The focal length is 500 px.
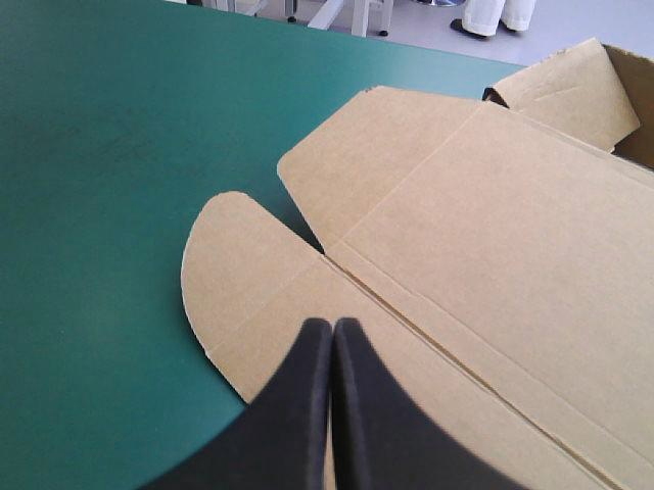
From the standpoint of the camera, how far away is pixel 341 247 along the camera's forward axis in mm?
346

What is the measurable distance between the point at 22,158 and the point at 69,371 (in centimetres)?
25.0

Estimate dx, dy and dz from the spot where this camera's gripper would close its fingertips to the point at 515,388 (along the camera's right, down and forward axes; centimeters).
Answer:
(10.0, 5.7, 14.9)

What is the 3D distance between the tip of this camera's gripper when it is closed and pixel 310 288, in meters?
0.21

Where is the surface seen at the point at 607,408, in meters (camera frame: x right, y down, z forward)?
(0.143, 0.095, 0.258)

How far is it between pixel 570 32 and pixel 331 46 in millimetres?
2480

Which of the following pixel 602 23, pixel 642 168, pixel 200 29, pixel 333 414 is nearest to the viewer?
pixel 333 414

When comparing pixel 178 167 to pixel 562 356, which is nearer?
pixel 562 356

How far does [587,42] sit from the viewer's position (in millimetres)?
468

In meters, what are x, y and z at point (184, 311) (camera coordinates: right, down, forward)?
(-0.096, 0.062, 0.344)

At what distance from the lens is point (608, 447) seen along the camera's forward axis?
248mm

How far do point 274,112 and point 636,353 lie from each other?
0.41 meters

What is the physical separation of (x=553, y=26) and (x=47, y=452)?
3057 millimetres

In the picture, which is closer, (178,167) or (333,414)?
(333,414)

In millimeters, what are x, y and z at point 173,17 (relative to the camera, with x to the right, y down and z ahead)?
(-223, -299, 745)

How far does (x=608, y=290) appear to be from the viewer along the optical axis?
0.29m

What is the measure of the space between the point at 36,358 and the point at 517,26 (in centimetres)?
271.5

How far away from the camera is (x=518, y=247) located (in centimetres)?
31.8

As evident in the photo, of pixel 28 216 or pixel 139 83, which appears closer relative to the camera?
pixel 28 216

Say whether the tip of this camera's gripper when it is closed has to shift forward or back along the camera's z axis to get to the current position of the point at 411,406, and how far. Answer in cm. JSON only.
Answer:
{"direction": "back", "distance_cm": 4.0}

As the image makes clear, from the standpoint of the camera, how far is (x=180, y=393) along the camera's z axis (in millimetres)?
299

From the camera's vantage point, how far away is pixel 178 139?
0.50m

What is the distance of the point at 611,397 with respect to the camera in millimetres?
261

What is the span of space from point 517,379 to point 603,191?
0.14 m

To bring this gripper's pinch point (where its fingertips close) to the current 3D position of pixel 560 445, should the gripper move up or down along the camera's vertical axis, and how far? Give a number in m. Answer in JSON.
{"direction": "down", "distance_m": 0.080}

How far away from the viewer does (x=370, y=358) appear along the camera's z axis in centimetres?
9.8

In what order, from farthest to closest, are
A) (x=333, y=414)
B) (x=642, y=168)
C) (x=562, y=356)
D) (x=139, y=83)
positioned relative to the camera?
(x=139, y=83)
(x=642, y=168)
(x=562, y=356)
(x=333, y=414)
